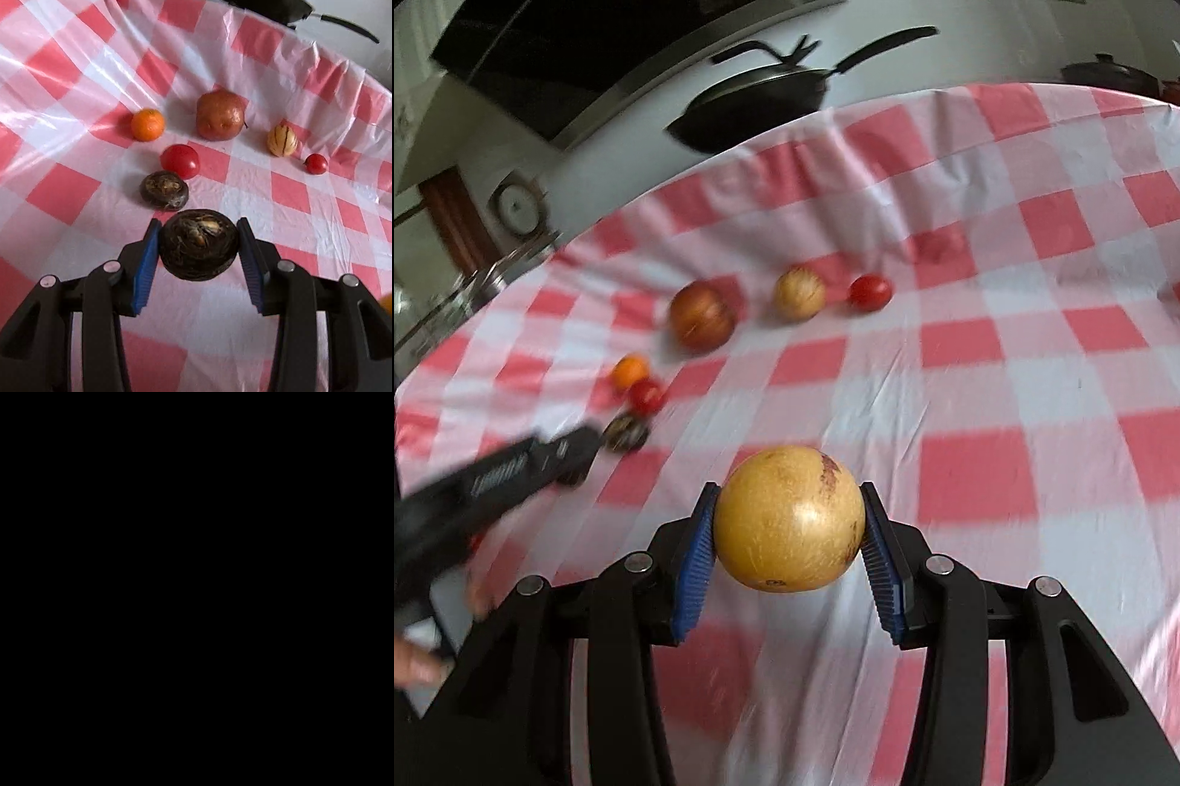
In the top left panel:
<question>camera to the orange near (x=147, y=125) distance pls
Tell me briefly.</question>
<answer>Estimated at 23.9 centimeters.</answer>
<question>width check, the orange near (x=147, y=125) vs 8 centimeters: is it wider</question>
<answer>no</answer>
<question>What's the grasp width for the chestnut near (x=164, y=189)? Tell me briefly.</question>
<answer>The chestnut near (x=164, y=189): about 4.1 centimeters.</answer>
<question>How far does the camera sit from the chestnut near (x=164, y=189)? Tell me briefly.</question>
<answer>Around 18.1 centimeters.</answer>
